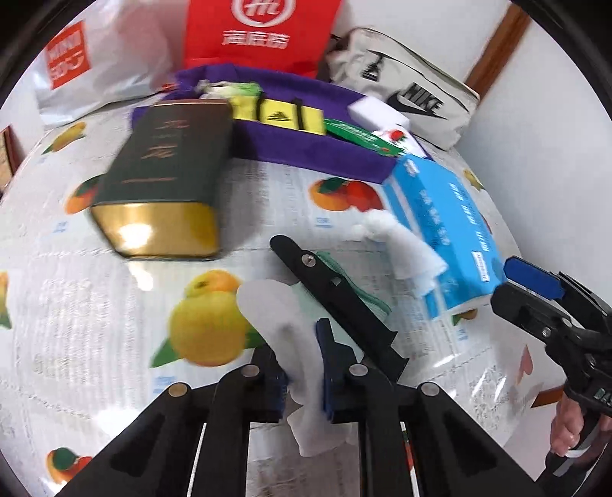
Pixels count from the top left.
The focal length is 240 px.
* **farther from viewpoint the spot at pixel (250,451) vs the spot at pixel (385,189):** the spot at pixel (385,189)
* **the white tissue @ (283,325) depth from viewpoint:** 3.6 inches
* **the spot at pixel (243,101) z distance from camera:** 8.2 inches
